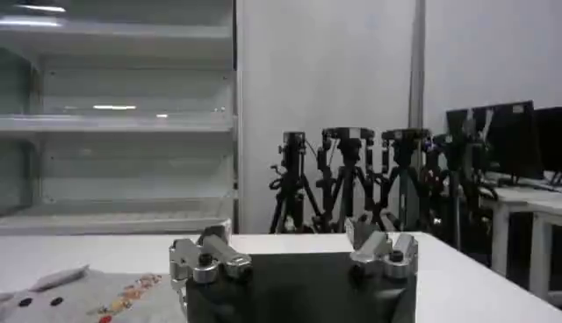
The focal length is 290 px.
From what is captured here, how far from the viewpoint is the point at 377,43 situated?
5.745ft

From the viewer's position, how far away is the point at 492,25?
1.830m

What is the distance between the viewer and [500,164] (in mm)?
1478

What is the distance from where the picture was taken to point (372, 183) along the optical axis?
54.57 inches

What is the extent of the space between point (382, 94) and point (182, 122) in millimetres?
1235

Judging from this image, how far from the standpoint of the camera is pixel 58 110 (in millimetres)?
1352

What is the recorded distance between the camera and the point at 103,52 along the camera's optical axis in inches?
49.83

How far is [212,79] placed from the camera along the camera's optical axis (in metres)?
1.449

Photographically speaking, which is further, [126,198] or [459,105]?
[459,105]

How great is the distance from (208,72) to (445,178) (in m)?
1.253

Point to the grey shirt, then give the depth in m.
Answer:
(80, 299), 0.395 m

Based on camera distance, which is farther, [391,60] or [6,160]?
[391,60]

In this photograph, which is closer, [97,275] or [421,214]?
[97,275]

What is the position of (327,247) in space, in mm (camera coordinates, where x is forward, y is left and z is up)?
(629, -94, -173)

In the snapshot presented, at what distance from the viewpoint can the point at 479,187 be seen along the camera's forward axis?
4.023ft

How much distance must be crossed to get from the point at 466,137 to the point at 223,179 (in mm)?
1148

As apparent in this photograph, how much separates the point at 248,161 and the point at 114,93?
0.740 meters

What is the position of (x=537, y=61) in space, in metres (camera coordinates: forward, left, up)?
(1.881, -1.655, 0.687)
